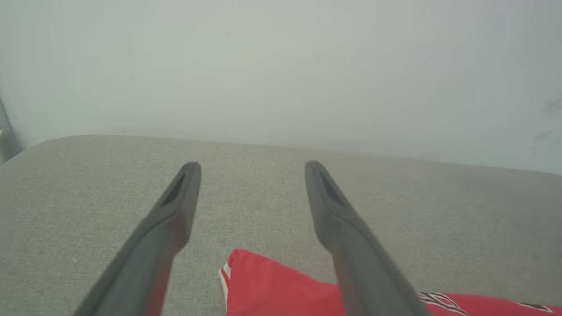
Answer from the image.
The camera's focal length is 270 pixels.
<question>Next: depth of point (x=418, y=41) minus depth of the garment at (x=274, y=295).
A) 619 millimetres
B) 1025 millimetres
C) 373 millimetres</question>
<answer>C)</answer>
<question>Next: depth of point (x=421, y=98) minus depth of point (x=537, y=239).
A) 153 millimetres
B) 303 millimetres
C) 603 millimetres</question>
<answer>B)</answer>
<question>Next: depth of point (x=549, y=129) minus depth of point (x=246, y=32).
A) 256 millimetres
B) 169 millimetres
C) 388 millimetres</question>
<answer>B)</answer>
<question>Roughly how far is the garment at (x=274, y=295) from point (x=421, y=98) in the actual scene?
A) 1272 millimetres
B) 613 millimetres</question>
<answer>B)</answer>
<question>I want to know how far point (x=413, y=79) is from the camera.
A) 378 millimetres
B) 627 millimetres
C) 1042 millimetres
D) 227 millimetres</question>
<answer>B)</answer>
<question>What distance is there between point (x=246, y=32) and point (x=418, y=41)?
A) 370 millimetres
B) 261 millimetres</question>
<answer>A)</answer>
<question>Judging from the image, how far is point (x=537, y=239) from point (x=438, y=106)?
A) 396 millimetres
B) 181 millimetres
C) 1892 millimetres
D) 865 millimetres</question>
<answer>A)</answer>
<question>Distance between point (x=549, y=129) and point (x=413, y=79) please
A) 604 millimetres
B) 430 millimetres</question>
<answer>B)</answer>
